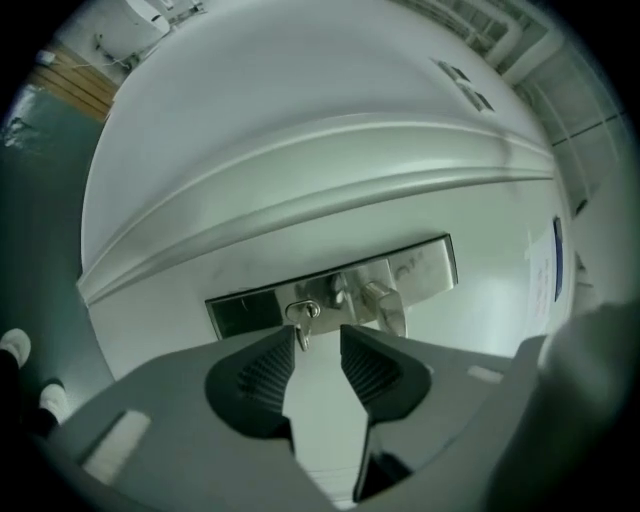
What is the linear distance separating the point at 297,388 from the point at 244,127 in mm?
359

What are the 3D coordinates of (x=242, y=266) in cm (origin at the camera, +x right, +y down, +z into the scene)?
(-9.0, 1.4, 16.2)

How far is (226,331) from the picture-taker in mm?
160

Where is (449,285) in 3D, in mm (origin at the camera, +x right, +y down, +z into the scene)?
(162, 39, 154)

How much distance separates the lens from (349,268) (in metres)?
0.15

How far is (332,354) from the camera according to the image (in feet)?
0.53

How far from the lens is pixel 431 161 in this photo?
15.2 cm

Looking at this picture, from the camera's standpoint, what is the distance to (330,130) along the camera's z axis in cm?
14.0

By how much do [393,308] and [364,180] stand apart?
0.14 m

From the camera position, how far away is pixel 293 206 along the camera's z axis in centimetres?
16.1

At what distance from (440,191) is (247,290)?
0.883ft

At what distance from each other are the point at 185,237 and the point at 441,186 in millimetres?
349

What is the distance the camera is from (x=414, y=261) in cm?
15.2

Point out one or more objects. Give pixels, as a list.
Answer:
- key (303,320)

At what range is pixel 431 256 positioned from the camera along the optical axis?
0.15m
